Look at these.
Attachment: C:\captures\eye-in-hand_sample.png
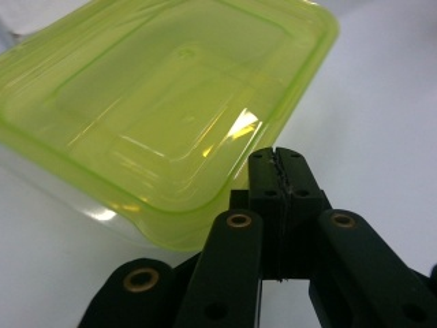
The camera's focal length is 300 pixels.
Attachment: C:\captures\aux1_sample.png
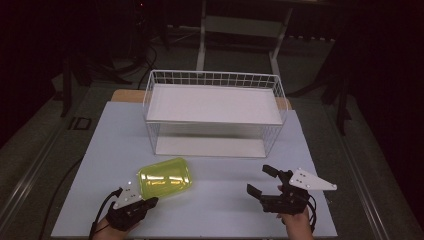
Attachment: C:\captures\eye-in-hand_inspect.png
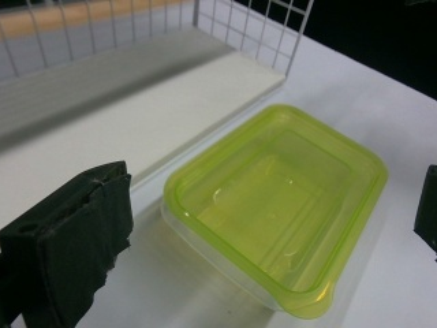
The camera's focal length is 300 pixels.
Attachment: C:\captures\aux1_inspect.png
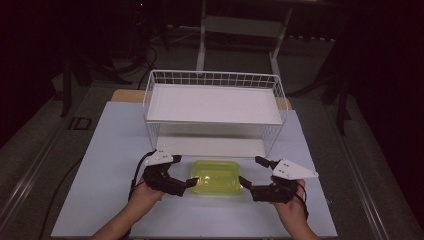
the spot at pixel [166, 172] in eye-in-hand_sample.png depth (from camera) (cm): 15.6
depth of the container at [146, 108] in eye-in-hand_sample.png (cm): 17.9
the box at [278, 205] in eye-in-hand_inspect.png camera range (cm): 24.1
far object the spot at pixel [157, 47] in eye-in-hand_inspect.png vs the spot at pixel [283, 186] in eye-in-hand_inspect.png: spot at pixel [157, 47] in eye-in-hand_inspect.png
